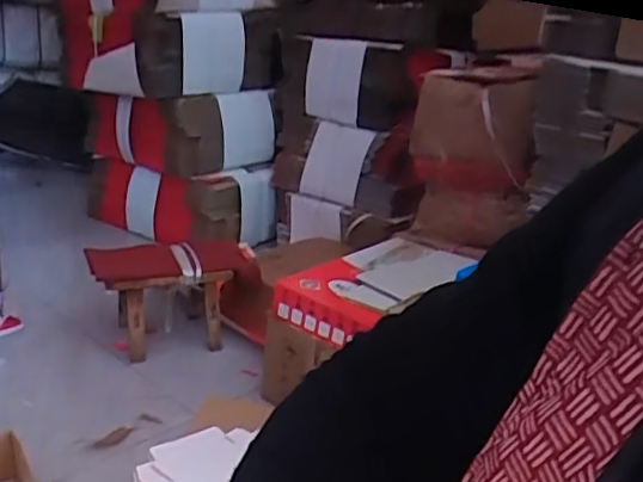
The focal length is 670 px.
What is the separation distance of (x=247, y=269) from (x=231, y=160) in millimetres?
527

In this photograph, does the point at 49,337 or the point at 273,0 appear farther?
the point at 273,0

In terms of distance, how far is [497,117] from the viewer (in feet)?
4.790

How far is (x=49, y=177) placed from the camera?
232.1 cm

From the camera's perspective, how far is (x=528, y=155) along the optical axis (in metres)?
1.494

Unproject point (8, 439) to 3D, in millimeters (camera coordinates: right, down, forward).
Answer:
(-502, 320, 1077)

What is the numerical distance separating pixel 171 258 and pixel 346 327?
0.471 meters

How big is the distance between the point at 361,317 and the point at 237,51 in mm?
1275

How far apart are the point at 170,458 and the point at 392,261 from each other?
638mm

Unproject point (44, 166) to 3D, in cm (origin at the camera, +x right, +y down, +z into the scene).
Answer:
(-98.7, -26.7, 239.4)

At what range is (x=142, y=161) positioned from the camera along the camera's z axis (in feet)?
6.730

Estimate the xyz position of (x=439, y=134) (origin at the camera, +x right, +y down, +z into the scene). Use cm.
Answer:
(26.0, -23.6, 148.0)

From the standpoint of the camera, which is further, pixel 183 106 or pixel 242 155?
pixel 242 155

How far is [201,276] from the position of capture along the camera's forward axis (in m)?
1.493

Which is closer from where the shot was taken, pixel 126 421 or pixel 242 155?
pixel 126 421

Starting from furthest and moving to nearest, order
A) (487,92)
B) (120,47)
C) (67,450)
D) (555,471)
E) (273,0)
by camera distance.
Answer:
(273,0) > (120,47) > (487,92) > (67,450) > (555,471)

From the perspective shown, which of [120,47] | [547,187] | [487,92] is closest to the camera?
[547,187]

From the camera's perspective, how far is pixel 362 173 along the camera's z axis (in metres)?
1.869

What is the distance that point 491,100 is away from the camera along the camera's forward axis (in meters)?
1.451

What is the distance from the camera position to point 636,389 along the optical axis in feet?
0.663

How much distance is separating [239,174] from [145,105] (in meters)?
0.354

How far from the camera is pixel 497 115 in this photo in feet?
4.785

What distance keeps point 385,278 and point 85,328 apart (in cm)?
75.8
